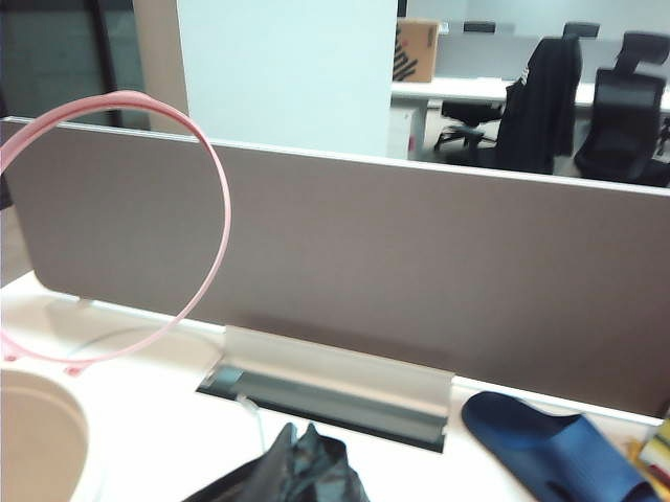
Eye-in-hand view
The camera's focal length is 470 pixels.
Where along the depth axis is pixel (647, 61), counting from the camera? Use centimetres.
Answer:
273 cm.
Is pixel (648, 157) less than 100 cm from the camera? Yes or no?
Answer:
No.
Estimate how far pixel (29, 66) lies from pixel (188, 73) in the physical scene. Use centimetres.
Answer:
207 cm.
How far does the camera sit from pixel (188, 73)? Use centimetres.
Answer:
190 cm.
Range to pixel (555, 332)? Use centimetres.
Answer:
66 cm.
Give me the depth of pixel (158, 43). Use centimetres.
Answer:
208 cm.
